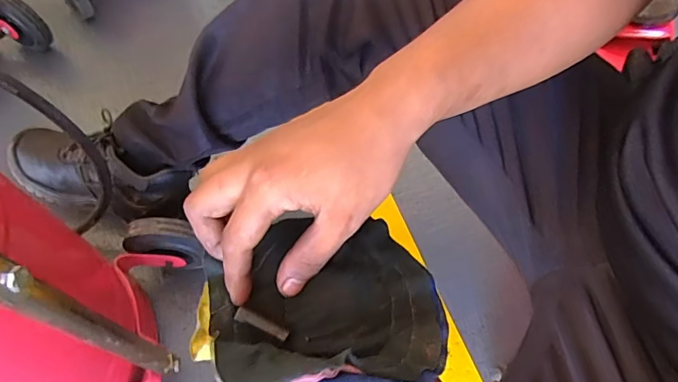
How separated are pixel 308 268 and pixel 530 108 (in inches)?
10.14

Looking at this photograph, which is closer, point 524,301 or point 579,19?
point 579,19

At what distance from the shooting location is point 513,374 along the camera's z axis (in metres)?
0.388

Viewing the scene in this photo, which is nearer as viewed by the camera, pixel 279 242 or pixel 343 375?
pixel 343 375

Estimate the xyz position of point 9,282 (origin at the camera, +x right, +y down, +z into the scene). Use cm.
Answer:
(-19.5, 5.4, 28.0)

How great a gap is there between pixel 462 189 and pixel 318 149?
27.3cm

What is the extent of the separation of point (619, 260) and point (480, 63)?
0.641 ft

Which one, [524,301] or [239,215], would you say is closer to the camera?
[239,215]

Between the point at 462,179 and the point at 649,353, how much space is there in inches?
8.59

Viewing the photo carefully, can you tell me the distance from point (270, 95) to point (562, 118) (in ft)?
1.017

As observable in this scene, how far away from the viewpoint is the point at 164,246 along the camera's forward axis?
1.959ft

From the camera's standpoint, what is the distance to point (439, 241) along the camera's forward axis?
0.706m

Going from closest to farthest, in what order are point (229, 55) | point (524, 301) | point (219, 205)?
point (219, 205)
point (229, 55)
point (524, 301)

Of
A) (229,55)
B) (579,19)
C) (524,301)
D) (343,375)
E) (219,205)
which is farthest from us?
(524,301)

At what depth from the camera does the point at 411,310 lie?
1.048 ft

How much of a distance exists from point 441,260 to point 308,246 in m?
0.442

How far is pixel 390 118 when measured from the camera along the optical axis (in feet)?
0.909

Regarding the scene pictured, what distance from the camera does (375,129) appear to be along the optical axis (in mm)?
274

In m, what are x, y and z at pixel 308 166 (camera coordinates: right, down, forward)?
(-0.017, -0.014, 0.265)

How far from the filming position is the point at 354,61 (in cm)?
49.2

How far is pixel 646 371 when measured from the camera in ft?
1.090

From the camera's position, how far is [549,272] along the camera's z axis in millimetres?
404

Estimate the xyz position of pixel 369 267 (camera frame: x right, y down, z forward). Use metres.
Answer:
(0.020, 0.050, 0.318)
